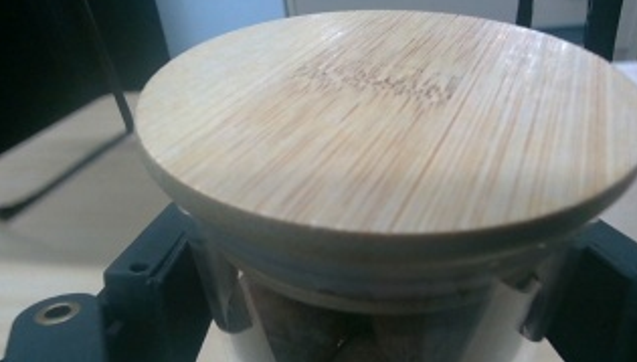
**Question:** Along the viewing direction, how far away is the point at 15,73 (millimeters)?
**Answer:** 1256

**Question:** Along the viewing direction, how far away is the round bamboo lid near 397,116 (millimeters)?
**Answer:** 64

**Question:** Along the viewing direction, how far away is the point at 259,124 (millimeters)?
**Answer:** 63

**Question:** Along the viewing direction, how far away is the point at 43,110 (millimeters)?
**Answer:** 1364

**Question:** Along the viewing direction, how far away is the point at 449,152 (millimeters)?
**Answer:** 55

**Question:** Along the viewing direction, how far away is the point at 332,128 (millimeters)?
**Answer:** 62

